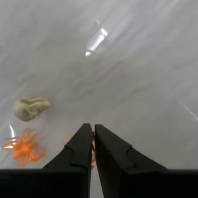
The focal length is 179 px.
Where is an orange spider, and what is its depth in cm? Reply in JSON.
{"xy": [25, 148], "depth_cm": 14.5}
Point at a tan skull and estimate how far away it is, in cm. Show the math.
Position in the image: (30, 108)
Endpoints: (13, 110), (47, 108)
Apparent size = sqrt((47 - 13)^2 + (110 - 108)^2) = 34 px
True size ≈ 2.4 cm
Distance = focal length * true size / apparent size = 179 * 2.4 / 34 = 12.6 cm
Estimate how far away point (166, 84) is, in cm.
13.9
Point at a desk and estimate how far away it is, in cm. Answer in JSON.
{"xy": [147, 66], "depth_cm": 13.3}
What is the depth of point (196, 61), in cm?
13.5
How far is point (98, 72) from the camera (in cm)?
13.1
